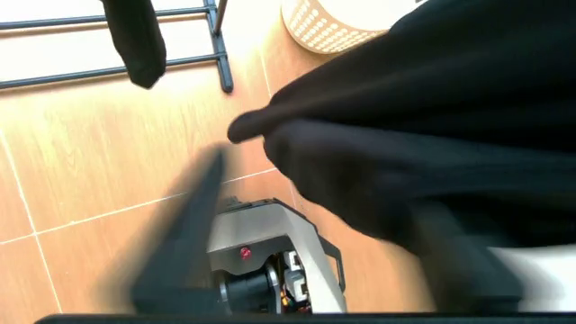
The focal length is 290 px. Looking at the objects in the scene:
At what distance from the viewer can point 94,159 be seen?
87.3cm

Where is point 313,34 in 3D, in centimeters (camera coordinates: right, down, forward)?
(9.1, -40.0, 92.4)

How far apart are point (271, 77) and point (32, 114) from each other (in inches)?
28.22

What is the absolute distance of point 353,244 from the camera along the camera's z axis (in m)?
1.141

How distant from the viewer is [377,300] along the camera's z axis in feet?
3.883

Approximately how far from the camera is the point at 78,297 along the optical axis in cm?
86.6

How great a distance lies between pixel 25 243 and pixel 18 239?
0.020m

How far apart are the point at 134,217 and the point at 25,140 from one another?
36.3cm

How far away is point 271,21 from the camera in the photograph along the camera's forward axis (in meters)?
1.019

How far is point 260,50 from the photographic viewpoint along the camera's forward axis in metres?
1.010

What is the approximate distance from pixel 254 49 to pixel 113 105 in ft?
1.579

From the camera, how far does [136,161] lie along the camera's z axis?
2.978 ft

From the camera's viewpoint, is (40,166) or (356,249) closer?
(40,166)

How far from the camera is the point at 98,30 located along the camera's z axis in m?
0.867

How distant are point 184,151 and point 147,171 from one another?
0.130m

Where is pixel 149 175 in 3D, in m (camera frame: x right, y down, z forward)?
(-0.425, 0.045, 0.920)

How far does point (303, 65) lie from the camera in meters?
1.061

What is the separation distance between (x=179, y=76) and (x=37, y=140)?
441mm

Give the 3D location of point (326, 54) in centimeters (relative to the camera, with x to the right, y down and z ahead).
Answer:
(15.3, -39.3, 108.0)

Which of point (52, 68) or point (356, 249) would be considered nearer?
point (52, 68)
